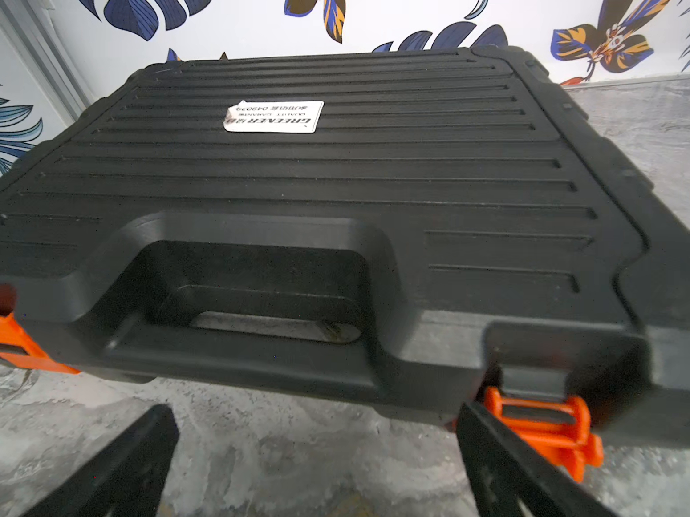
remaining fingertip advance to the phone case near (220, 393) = No phone case in view
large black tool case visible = True
